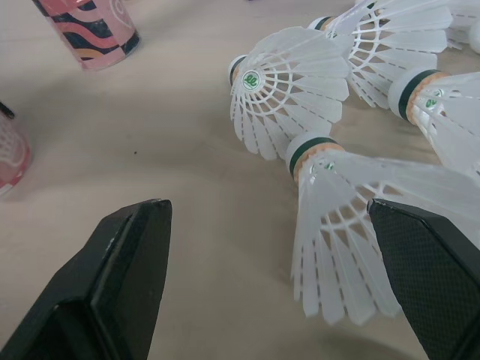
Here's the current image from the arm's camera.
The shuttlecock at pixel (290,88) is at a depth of 151 millimetres.
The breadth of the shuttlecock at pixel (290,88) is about 60 millimetres.
